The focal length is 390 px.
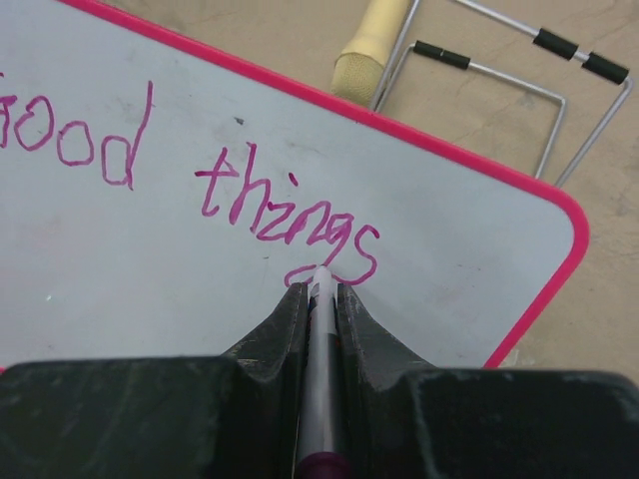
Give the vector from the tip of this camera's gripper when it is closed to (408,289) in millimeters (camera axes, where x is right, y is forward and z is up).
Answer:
(41, 40, -3)

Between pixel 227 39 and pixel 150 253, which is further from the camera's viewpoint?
pixel 227 39

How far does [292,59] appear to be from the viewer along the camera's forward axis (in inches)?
14.61

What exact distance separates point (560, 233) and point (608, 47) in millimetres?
306

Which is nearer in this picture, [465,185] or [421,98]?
[465,185]

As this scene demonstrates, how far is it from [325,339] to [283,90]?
112mm

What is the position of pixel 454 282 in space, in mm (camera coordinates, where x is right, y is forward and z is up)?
(58, 179, -17)

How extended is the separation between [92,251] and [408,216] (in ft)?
0.58

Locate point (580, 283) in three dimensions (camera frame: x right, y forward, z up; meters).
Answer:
(0.206, 0.316, -0.031)

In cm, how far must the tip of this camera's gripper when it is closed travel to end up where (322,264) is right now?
4.3

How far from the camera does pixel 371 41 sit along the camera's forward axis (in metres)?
0.32

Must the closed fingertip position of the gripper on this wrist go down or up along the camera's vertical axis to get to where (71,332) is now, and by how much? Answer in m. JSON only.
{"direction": "down", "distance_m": 0.035}

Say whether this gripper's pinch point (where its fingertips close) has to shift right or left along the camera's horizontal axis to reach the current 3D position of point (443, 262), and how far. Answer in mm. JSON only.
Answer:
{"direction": "right", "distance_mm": 54}

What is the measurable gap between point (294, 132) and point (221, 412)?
0.15 metres

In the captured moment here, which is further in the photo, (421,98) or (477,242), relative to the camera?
(421,98)

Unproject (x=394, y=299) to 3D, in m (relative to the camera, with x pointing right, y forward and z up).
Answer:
(0.033, 0.191, -0.026)

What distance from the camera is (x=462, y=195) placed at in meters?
0.17

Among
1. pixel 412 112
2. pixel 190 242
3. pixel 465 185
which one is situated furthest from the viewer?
pixel 412 112

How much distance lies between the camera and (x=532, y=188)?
161 mm

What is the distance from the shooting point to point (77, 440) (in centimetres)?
3.0

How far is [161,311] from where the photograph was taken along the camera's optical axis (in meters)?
0.23

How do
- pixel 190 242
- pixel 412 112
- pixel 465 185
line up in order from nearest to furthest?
pixel 465 185
pixel 190 242
pixel 412 112

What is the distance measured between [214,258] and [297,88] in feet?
0.33

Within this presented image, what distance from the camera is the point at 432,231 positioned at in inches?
6.90

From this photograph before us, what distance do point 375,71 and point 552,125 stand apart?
166 mm

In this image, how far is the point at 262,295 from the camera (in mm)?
212

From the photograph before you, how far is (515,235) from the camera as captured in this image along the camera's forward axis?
0.17m
